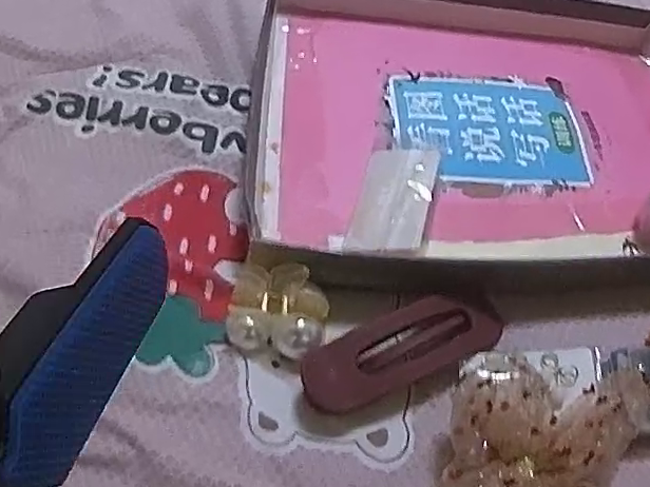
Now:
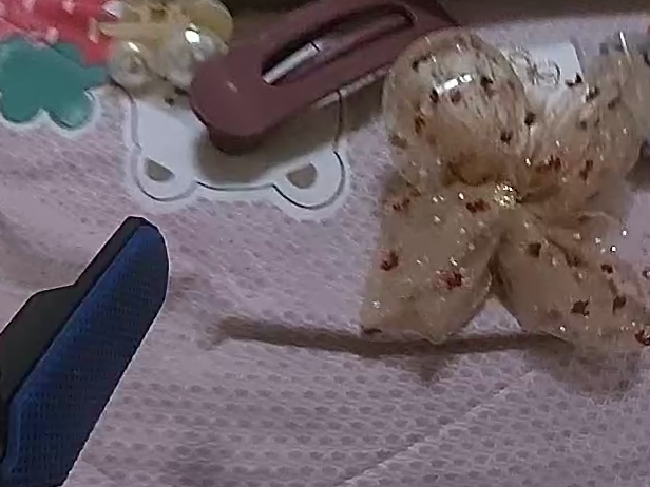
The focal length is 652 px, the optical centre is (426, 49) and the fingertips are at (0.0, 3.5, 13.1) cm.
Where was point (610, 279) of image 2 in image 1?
out of view
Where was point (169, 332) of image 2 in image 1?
out of view
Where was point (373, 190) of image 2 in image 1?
[429, 451]
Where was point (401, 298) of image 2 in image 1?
out of view
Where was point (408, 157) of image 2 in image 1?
[463, 440]
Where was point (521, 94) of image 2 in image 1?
[549, 398]
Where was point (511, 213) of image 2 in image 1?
[531, 483]
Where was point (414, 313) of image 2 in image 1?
out of view
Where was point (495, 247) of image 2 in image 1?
out of view
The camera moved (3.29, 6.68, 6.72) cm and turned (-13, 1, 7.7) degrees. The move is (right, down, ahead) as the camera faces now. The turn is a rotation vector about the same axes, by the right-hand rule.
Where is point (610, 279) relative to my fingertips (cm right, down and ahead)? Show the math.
Same point in image 1: out of view, so can't triangulate
Depth by eye ≈ 17.2 cm
Right of the camera ≈ 5.2 cm
Down from the camera ≈ 6.6 cm
From the fingertips = (right, down, depth) − fingertips = (5.2, 6.6, 17.2) − (0.0, 3.5, 13.1) = (5.2, 3.1, 4.1) cm
If I closed now, would that point be between the fingertips? no
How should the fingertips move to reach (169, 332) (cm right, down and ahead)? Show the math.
Same point in image 1: out of view, so can't triangulate
Depth by eye ≈ 16.2 cm
Right of the camera ≈ -7.3 cm
Down from the camera ≈ 8.0 cm
From the fingertips = (right, down, depth) − fingertips = (-7.3, 8.0, 16.2) − (0.0, 3.5, 13.1) = (-7.3, 4.5, 3.1) cm
If I closed now, would that point be between the fingertips? no
